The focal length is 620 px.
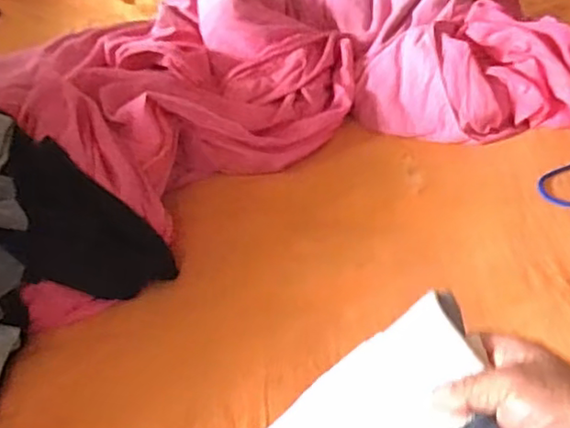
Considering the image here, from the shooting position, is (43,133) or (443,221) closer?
(443,221)

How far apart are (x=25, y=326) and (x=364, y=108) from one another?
510mm

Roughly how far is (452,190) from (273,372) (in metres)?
0.327

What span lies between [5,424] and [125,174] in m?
0.287

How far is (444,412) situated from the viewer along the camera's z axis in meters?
0.329

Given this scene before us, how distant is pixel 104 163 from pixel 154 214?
0.250 feet

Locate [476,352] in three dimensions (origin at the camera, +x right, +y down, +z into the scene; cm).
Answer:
(11.2, 8.1, 34.3)

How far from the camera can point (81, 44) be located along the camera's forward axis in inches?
40.24

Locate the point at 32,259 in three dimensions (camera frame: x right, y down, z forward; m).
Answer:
(-0.249, 0.051, 0.644)

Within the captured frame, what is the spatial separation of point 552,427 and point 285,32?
0.723m

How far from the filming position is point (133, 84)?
2.672 feet

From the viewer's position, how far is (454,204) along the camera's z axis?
719 millimetres

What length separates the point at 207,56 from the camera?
0.917 metres

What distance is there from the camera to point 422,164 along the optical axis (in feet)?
2.598

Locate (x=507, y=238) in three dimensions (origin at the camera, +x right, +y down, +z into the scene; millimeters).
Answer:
(242, 29, 661)

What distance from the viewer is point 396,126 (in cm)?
85.0

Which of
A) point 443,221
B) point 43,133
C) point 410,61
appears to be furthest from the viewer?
point 410,61

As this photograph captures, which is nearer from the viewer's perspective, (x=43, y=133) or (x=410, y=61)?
(x=43, y=133)

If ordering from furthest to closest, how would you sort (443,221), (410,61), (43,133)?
(410,61) → (43,133) → (443,221)

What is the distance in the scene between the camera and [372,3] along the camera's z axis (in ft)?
3.193

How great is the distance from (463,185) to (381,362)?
41.1 cm

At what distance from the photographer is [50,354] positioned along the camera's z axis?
62.7cm
